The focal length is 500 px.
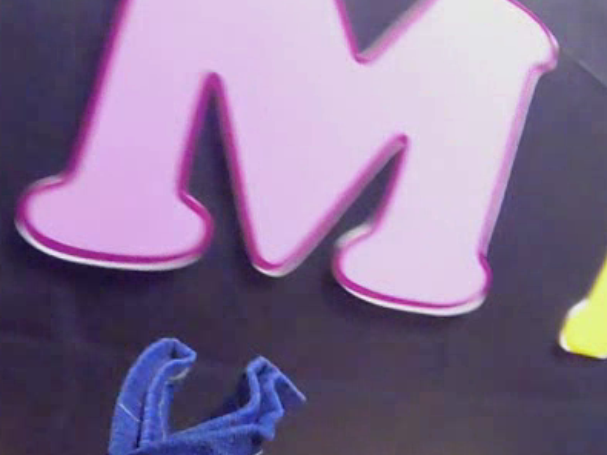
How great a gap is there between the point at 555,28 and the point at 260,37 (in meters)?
0.263

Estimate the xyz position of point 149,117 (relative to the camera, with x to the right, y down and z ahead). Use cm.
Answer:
(-8.3, -7.3, 26.3)

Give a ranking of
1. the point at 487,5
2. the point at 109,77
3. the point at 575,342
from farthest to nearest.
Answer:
the point at 575,342, the point at 487,5, the point at 109,77

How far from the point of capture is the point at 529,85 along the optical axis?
1.148 ft

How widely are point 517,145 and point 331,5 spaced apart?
18.2 centimetres

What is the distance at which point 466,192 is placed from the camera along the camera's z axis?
34.6 centimetres

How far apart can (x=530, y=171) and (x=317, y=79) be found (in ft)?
0.653

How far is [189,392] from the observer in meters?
0.336

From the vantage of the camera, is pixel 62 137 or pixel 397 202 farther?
pixel 397 202

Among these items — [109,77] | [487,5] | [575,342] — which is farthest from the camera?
[575,342]

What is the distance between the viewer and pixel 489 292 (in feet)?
1.277

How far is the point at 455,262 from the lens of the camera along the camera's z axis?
14.24 inches

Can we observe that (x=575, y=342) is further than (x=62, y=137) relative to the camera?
Yes

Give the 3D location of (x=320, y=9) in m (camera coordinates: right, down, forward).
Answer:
(0.017, -0.153, 0.279)

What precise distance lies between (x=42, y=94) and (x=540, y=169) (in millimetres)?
365

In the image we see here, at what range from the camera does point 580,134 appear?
1.268ft

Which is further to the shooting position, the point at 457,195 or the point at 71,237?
the point at 457,195

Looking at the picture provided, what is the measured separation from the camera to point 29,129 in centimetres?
24.5

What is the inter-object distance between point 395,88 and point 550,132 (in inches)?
6.32

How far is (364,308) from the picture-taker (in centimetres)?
35.2

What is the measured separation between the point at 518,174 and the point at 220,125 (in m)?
0.235

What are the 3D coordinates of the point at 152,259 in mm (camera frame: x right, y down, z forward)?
(-91, 21, 289)

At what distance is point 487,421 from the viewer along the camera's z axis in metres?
0.467
